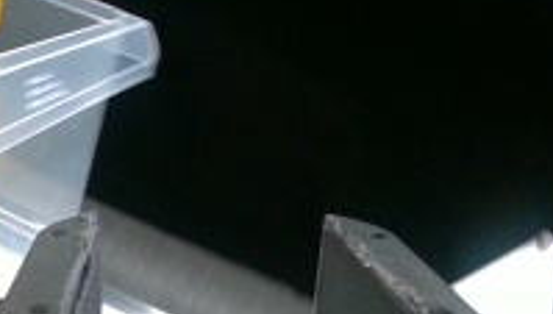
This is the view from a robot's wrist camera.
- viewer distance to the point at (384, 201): 141.7 cm
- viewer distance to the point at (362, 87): 132.1 cm
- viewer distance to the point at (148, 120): 144.3 cm
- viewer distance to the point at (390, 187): 139.9 cm
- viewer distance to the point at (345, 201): 143.6 cm
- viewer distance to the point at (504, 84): 124.4 cm
